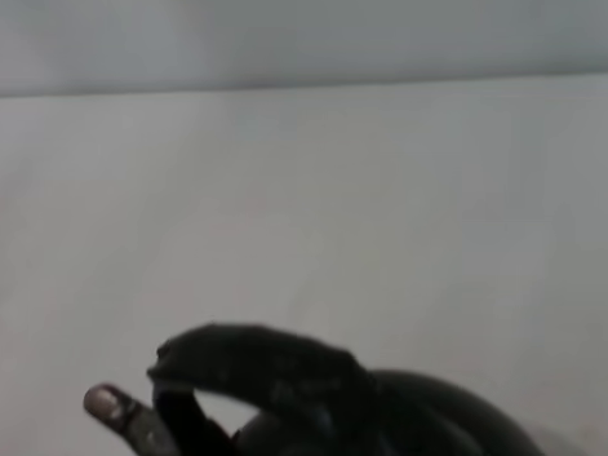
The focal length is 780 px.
* **camera-nearest of pixel (425, 322) and pixel (275, 290):** pixel (425, 322)
* **camera-nearest of pixel (581, 291) and pixel (169, 322):** pixel (581, 291)
* **pixel (110, 353) z-depth:** 45.7 centimeters
